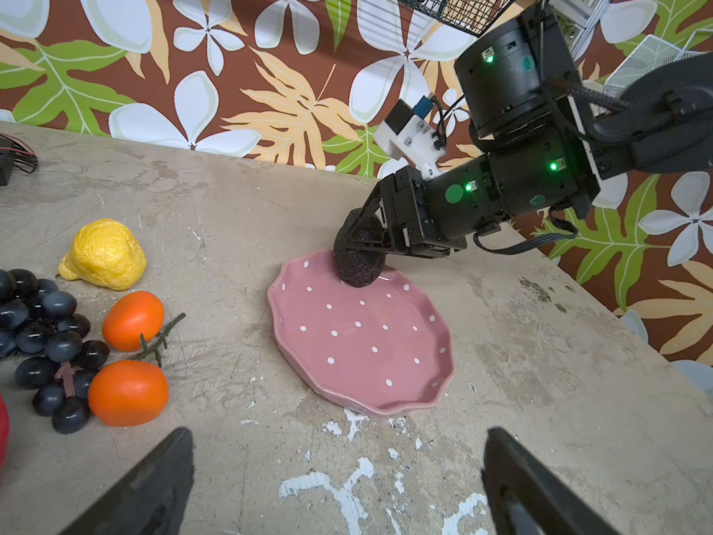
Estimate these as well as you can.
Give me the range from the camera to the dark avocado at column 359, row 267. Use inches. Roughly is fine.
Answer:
About 14 inches.
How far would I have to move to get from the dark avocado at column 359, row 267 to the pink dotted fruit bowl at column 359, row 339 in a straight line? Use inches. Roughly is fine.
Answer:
About 3 inches.
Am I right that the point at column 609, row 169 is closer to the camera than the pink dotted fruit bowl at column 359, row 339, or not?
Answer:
Yes.
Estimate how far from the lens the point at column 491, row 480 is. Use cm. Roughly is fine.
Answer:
About 9 centimeters.
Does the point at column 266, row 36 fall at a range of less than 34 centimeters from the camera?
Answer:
No.
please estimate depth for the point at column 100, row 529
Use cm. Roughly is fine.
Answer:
About 6 centimeters.
